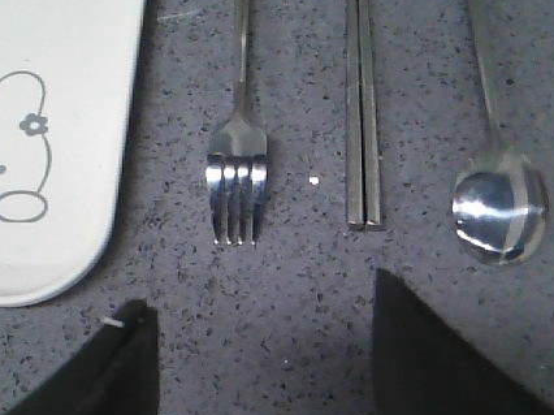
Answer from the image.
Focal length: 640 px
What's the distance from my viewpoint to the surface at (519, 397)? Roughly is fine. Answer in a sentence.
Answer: Seen from the camera, the surface at (519, 397) lies at a depth of 8 centimetres.
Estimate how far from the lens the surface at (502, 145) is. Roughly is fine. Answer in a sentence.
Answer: The distance from the camera to the surface at (502, 145) is 27 centimetres.
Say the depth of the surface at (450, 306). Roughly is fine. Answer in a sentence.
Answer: The estimated depth of the surface at (450, 306) from the camera is 24 centimetres.
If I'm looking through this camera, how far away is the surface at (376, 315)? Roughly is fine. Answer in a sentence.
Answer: In camera coordinates, the surface at (376, 315) has a depth of 12 centimetres.
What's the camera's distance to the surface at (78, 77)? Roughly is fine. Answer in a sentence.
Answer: The z-distance from the camera to the surface at (78, 77) is 28 centimetres.
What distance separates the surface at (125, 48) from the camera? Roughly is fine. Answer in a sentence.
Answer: Along the camera's viewing axis, the surface at (125, 48) is 28 centimetres out.
